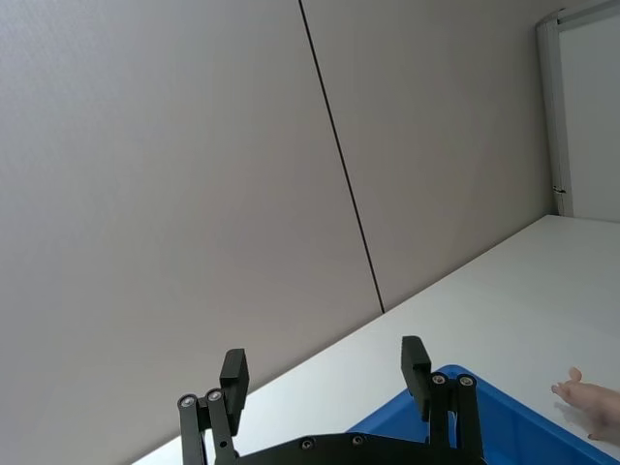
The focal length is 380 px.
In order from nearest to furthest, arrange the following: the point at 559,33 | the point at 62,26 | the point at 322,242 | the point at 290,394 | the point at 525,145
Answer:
the point at 62,26
the point at 290,394
the point at 322,242
the point at 559,33
the point at 525,145

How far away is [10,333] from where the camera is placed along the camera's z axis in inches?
14.88

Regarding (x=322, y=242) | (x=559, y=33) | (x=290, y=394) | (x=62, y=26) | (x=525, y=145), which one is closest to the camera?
(x=62, y=26)

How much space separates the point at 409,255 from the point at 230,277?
0.29 m

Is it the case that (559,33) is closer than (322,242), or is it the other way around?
(322,242)

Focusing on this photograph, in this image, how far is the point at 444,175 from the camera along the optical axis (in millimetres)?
623

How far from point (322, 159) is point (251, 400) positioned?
1.073 feet

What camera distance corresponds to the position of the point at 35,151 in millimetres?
375

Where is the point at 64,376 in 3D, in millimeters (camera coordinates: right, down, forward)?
(-264, 160, 404)

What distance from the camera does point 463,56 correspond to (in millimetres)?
600

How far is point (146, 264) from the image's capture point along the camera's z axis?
434mm

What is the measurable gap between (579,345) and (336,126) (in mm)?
396

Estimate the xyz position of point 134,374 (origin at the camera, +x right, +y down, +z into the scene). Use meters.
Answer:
(-0.205, 0.171, 0.438)

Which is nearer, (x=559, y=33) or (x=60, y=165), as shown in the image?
(x=60, y=165)

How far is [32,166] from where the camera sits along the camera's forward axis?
1.230 feet

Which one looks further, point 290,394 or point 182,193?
point 290,394

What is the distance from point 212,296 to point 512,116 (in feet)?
1.93

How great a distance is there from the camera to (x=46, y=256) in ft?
1.28

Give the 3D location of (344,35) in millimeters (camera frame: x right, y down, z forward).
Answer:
(44, -256, 508)

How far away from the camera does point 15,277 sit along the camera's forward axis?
0.38m

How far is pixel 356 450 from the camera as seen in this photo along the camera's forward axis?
121 mm

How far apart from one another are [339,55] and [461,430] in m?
0.48

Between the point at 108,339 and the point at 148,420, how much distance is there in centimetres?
11.4
